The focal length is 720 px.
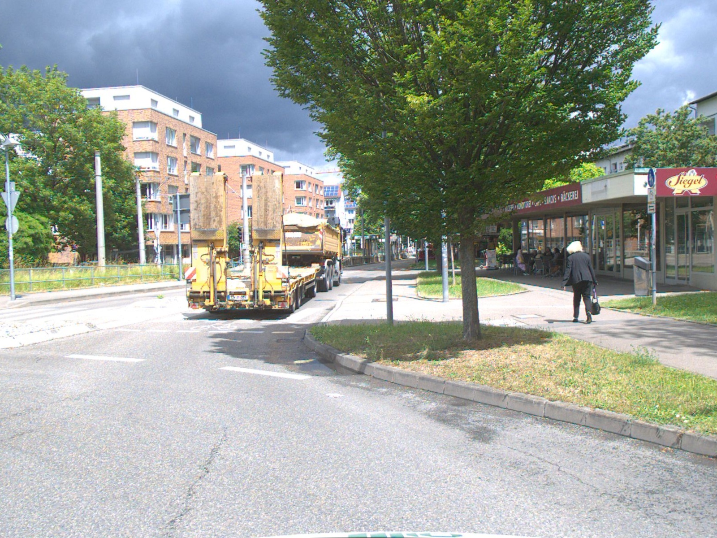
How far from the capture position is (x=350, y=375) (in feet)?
32.7

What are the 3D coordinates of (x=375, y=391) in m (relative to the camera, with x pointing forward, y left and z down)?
(8.81, -0.21, 1.41)

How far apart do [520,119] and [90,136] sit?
44.2 metres

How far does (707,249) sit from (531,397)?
1987 centimetres

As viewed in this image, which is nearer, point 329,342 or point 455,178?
point 455,178

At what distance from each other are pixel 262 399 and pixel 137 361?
153 inches

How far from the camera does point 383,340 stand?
11855 mm

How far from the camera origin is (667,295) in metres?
19.1

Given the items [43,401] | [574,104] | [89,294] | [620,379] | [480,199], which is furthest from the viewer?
[89,294]

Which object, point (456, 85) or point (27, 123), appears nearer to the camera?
point (456, 85)

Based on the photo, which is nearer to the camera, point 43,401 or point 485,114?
point 43,401

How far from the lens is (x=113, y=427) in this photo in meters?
7.09

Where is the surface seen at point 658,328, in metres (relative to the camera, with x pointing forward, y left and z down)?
(12.37, -5.15, 0.98)

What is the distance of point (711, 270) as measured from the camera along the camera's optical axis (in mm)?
21479

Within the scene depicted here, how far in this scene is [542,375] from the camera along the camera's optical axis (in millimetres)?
8325

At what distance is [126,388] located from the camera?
30.1 ft

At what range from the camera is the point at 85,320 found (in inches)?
724

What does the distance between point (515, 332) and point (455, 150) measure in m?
3.39

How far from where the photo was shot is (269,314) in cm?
1979

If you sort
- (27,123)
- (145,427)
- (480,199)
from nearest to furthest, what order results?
(145,427)
(480,199)
(27,123)

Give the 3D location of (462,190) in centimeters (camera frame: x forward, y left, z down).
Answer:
(967, -139, -100)

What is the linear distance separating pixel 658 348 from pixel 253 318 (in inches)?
452

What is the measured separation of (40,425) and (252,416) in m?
2.13
